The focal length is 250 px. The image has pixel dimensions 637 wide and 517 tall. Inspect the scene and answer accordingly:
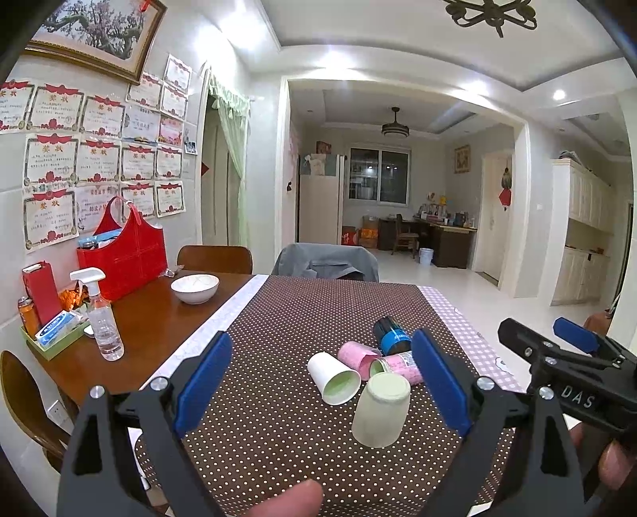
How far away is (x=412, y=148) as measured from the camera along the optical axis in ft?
15.420

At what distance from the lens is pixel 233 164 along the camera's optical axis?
226.5cm

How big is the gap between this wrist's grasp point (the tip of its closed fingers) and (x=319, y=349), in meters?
0.425

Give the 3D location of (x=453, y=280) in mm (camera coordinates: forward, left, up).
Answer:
(3259, -1988, -201)

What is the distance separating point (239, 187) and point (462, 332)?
234.2 centimetres

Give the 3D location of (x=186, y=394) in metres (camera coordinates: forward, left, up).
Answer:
(0.066, 0.045, -0.043)

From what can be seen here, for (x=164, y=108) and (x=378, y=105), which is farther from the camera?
(x=378, y=105)

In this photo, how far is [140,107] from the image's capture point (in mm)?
771

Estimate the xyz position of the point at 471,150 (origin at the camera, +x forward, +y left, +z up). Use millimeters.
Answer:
(3575, -2835, 2178)

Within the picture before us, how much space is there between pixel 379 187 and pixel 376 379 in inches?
207.43

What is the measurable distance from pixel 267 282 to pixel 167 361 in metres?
0.532

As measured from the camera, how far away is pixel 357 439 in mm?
293

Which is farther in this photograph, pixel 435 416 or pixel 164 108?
pixel 164 108

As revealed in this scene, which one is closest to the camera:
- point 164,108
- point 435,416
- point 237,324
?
point 435,416

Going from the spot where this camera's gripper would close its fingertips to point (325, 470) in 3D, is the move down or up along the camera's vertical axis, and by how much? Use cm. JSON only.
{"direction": "down", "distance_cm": 23.3}

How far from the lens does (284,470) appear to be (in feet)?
0.773

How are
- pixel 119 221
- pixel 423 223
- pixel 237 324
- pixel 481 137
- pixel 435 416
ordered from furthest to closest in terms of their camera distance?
pixel 423 223 > pixel 481 137 > pixel 119 221 > pixel 237 324 > pixel 435 416

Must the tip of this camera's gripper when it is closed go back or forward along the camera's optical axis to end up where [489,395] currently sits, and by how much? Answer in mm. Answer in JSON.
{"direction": "back", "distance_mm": 74}

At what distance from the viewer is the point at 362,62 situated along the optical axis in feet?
6.209

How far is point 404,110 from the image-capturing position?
11.029 feet

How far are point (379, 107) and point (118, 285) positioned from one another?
166.56 inches

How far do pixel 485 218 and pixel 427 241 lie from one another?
126.1 centimetres

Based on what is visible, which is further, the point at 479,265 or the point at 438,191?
the point at 438,191

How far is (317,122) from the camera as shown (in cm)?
417.2

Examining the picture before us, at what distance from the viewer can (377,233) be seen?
5043 mm

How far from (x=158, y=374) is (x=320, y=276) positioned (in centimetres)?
89.4

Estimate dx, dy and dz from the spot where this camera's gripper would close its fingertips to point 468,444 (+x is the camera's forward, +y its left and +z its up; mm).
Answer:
(-88, -40, -12)
